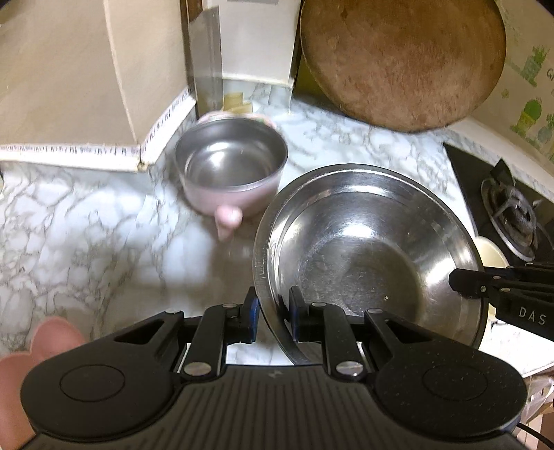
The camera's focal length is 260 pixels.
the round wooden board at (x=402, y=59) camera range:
31.9 centimetres
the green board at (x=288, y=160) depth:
Not in frame
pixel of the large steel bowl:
(x=364, y=249)
